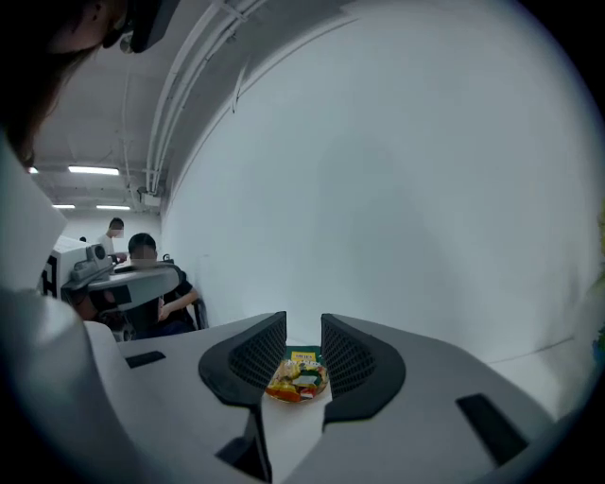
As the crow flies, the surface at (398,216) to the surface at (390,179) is 0.081 m.
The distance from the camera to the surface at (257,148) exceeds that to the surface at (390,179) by 0.251 m.
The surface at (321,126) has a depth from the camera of 0.348 m.
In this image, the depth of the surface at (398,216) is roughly 0.258 m.
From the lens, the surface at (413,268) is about 0.243 m away.
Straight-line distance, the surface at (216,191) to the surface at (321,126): 0.686 m.
